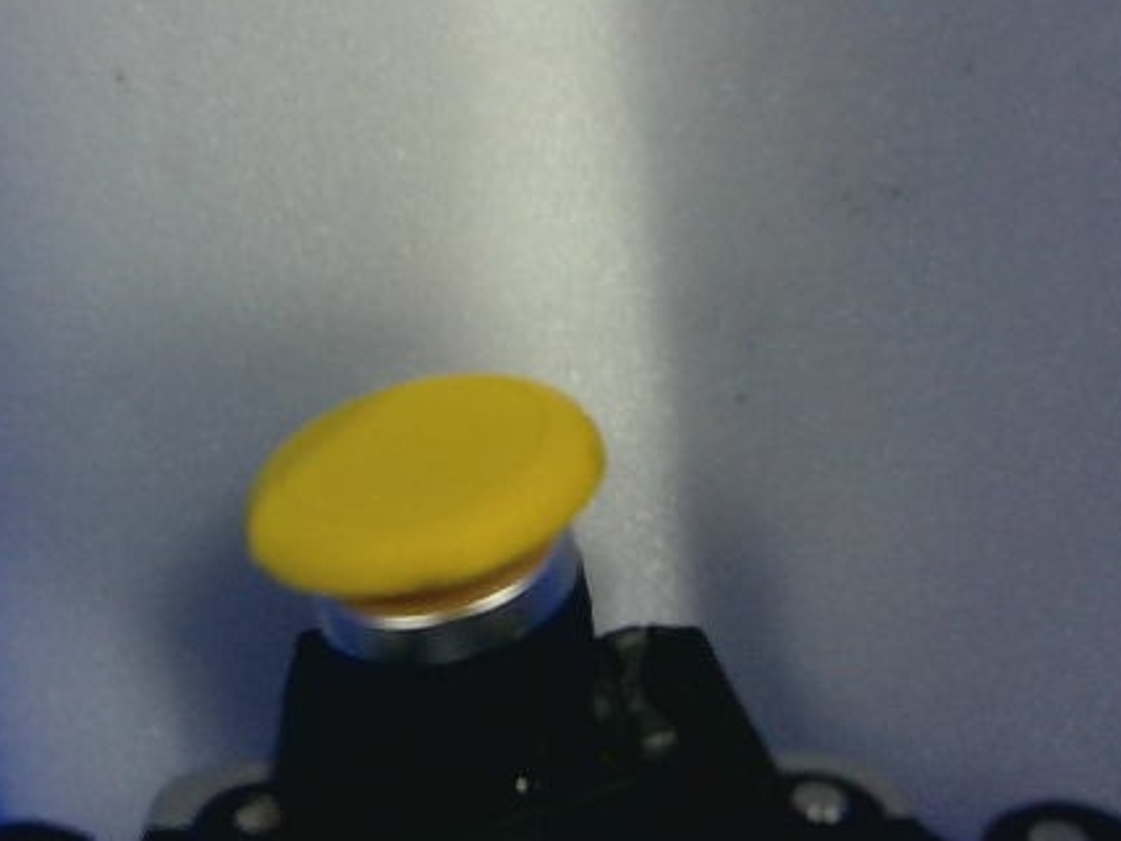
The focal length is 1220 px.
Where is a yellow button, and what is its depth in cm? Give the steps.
Position in the image: (425, 485)
Edge pixels: (250, 515), (601, 457)
Apparent size = √((601 − 250)² + (515 − 457)²) = 356 px
Real size ≈ 4.0 cm
Distance from the camera = focal length × real size / apparent size = 1220 × 4.0 / 356 = 13.7 cm
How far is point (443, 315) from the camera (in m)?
0.156
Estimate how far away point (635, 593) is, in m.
0.163
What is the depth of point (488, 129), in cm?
15.1
